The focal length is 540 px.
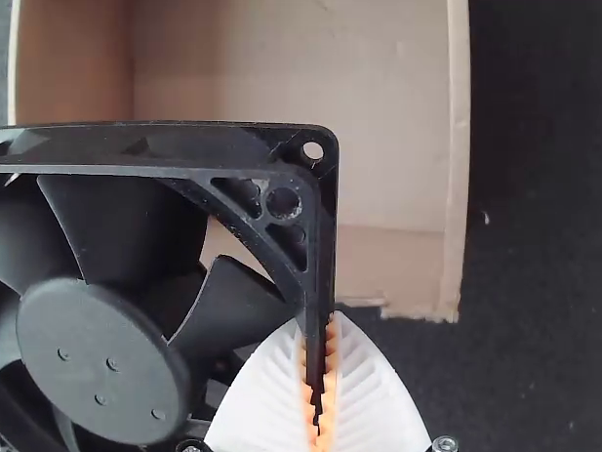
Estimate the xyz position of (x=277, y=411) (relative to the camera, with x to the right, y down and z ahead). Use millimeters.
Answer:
(-5, 40, 111)

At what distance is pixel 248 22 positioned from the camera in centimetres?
24.3

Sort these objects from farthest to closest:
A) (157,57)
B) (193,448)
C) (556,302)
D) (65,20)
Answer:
(157,57) → (556,302) → (65,20) → (193,448)

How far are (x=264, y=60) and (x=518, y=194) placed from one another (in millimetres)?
133

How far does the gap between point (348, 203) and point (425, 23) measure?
0.09 metres

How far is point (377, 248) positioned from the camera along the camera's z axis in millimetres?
248

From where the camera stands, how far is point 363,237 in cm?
24.9

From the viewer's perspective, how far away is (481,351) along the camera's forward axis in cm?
24.6

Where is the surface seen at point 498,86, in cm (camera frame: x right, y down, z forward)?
(8.7, -6.3, 21.7)

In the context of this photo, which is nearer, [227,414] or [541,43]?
[227,414]

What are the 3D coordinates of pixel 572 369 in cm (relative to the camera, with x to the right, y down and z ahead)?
(13.7, 7.2, 23.2)

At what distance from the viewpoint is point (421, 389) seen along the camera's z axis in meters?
0.26

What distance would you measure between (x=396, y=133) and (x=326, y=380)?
0.14 metres

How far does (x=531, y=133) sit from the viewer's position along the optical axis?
217 mm

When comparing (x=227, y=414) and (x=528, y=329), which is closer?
(x=227, y=414)

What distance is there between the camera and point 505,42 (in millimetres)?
211

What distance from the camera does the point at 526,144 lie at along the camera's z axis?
219 millimetres

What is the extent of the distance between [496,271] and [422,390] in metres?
0.07

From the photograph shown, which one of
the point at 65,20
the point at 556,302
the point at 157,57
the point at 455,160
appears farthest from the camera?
the point at 157,57

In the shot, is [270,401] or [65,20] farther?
[65,20]

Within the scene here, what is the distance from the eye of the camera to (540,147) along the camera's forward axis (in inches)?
8.56

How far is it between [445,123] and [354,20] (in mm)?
62

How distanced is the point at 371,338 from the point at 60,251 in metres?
0.17
